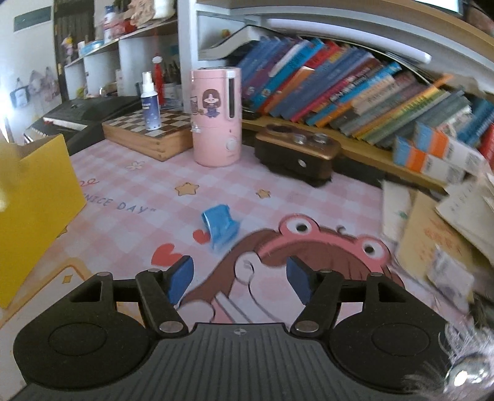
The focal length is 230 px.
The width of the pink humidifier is 0.08m.
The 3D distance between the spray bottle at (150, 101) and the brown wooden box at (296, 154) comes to 0.28m.
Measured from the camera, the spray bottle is 0.38m away.
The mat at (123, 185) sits 0.34m from the camera.
